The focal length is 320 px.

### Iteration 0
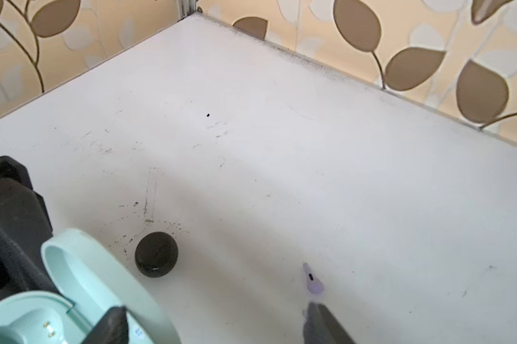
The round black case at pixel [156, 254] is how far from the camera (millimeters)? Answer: Looking through the camera, the round black case at pixel [156, 254] is about 357 mm away.
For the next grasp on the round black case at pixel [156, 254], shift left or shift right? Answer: Relative to the gripper, the round black case at pixel [156, 254] is on the left.

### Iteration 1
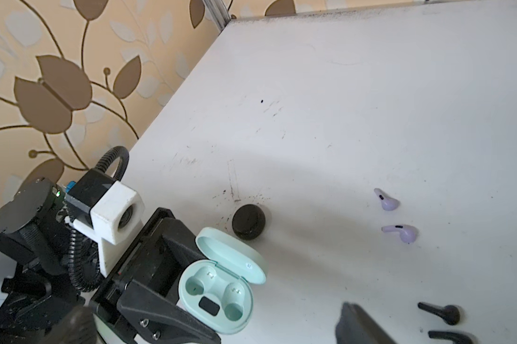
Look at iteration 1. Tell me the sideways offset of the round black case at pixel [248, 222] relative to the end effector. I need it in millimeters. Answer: For the fingers to line up with the round black case at pixel [248, 222], the hand should shift 49 mm to the right.
